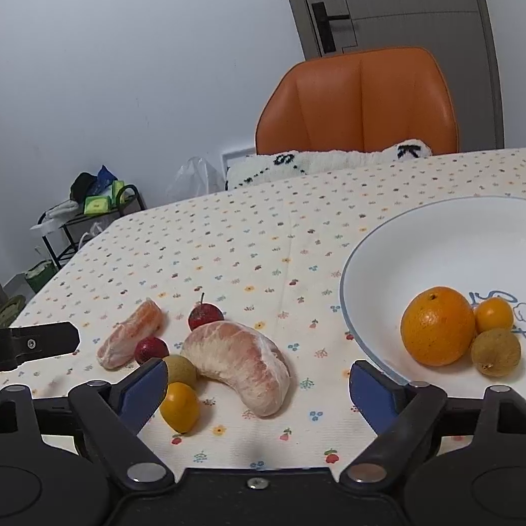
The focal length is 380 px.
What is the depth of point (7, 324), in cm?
200.5
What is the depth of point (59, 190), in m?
1.998
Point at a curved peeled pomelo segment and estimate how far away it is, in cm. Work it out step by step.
Pixel: (242, 363)
Endpoints: (225, 384), (262, 333)
Size in the image = √((262 − 225)² + (384 − 333)²) = 63 px
Physical size ≈ 3.8 cm
Distance = focal length × physical size ÷ size in the image = 380 × 3.8 ÷ 63 = 22.9 cm
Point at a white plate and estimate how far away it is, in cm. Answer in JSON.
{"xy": [498, 224], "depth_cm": 24.5}
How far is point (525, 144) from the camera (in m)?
1.218
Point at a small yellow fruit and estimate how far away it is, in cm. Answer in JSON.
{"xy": [180, 406], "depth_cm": 19.4}
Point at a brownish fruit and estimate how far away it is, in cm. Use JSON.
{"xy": [497, 350], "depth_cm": 15.5}
